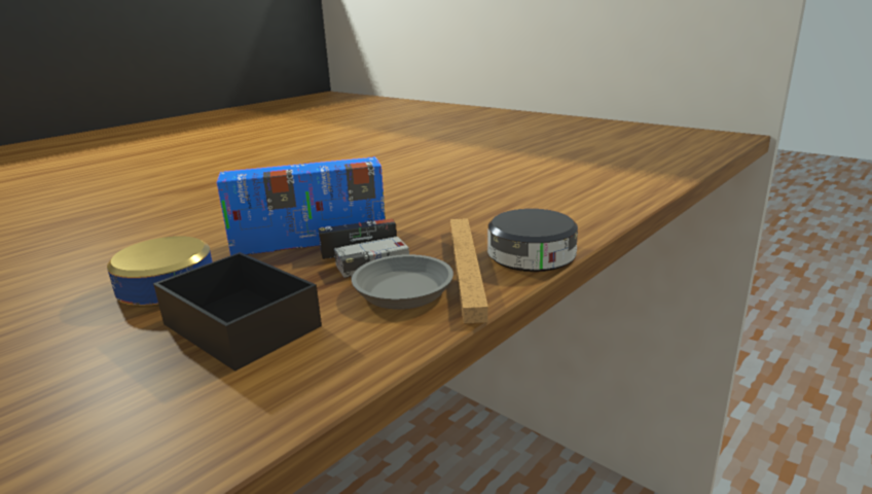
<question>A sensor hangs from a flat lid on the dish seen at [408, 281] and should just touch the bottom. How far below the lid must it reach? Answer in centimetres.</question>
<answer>1.1cm.</answer>
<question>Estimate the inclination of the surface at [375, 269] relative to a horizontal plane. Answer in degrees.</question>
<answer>57°.</answer>
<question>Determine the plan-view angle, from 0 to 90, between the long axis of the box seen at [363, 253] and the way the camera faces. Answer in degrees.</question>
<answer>68°.</answer>
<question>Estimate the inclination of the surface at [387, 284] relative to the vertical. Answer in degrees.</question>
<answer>90°.</answer>
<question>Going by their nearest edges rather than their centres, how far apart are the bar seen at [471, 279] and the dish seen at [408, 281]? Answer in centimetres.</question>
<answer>0.5cm.</answer>
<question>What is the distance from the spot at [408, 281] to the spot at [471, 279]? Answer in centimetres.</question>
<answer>5.9cm.</answer>
